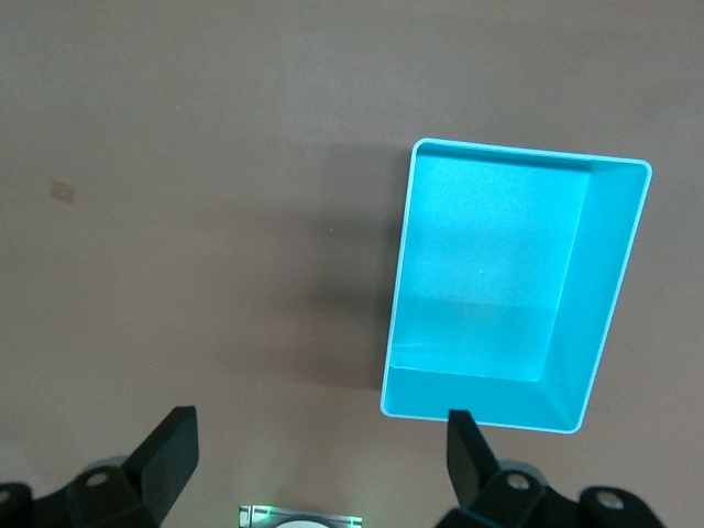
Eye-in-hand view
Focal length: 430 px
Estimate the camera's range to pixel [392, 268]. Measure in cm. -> I'd say 56 cm.
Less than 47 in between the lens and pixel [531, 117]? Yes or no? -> Yes
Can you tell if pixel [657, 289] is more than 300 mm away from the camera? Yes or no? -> Yes
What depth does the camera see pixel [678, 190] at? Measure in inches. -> 21 in or so.
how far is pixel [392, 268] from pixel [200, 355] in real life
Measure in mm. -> That's roughly 298 mm.
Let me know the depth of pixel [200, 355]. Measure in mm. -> About 603 mm.
